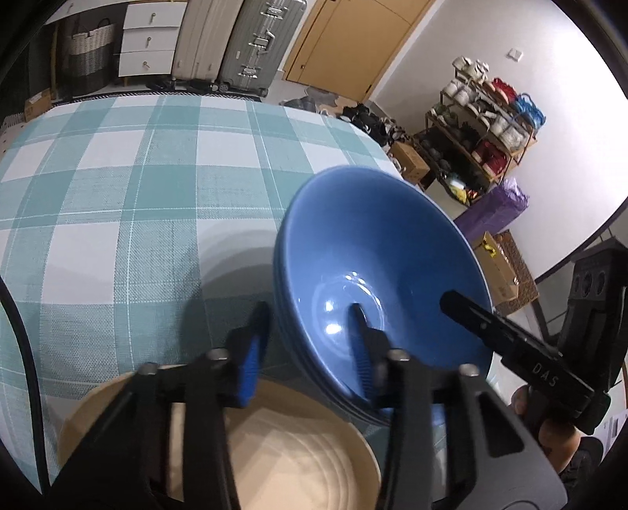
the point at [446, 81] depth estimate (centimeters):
164
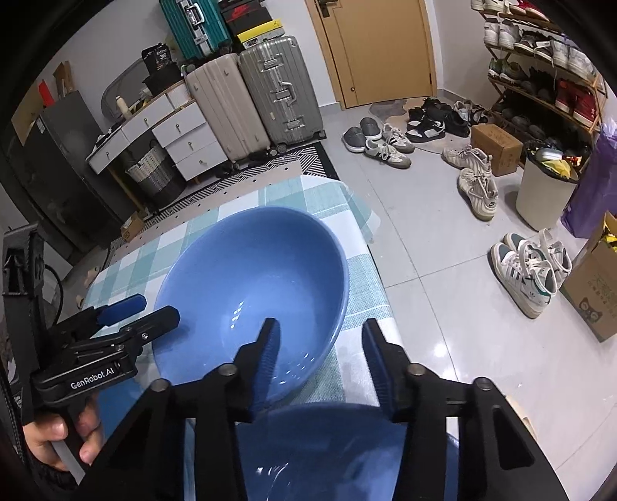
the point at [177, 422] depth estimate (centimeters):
6
